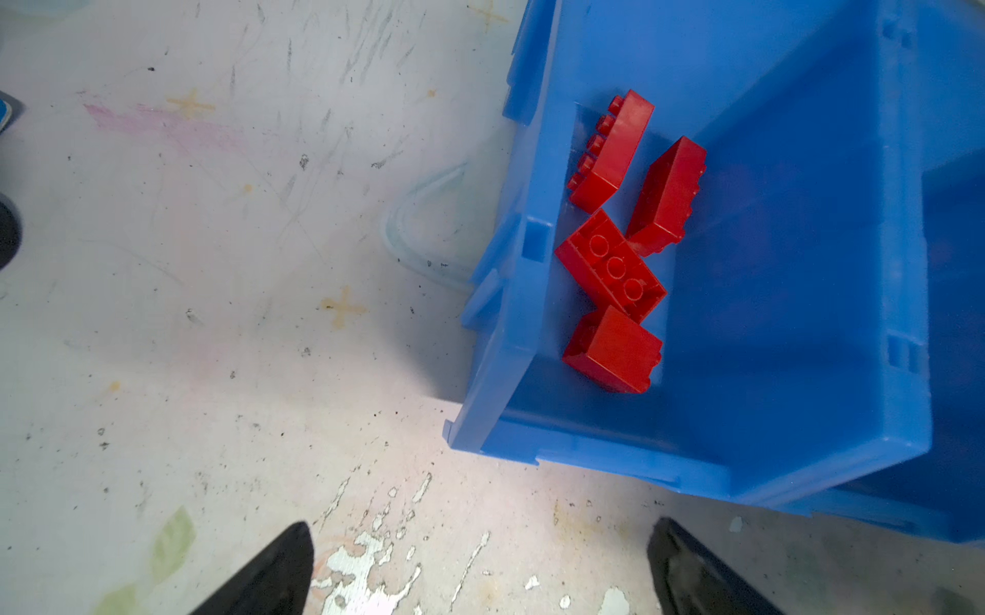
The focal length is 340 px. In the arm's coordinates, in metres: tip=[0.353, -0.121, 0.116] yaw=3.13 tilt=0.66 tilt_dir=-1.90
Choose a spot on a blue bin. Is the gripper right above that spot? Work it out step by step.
Blue bin: pixel (800, 266)
Where the gripper would land: (437, 454)
Offset right in the picture ≈ 0.159 m
Offset up in the picture ≈ 0.088 m
Picture right, in the arm's axes = (cos(yaw), sin(yaw)) = (cos(3.13), sin(3.13)) = (-1.000, 0.012)
Picture up, in the arm's axes = (-sin(yaw), cos(yaw)) = (-0.012, -1.000)
Move = offset right × picture right + offset up × picture up = 0.159 × (-1.000, 0.012) + 0.088 × (-0.012, -1.000) = (-0.160, -0.086) m
New position = tip + move = (0.353, -0.121) + (-0.160, -0.086) = (0.193, -0.207) m
Distance to move = √((-0.160)² + (-0.086)²) = 0.182 m
Lined up (within 0.02 m)? 0.182 ≥ 0.02, so no
